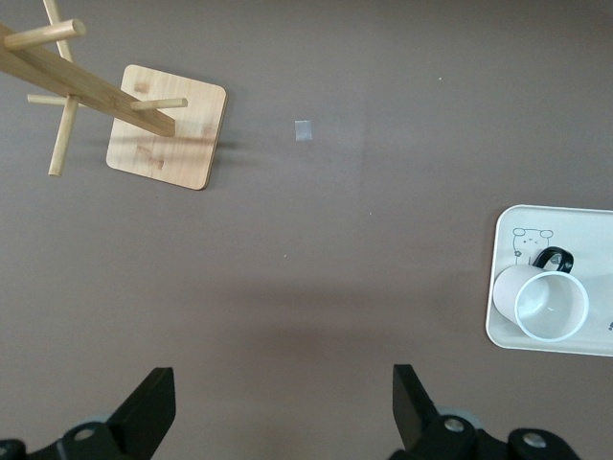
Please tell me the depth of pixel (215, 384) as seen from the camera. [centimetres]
Roughly 60.0cm from the viewpoint.
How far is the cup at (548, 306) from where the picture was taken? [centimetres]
Its depth is about 56.3cm.
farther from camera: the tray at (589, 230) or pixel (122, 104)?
The tray at (589, 230) is further.
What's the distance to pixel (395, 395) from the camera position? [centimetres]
The depth is 14.6cm.
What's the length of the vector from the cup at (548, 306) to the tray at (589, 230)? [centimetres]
roughly 12.9cm
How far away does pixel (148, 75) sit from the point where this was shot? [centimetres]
Roughly 55.7cm.
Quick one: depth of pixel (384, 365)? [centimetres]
Depth: 58.3cm.
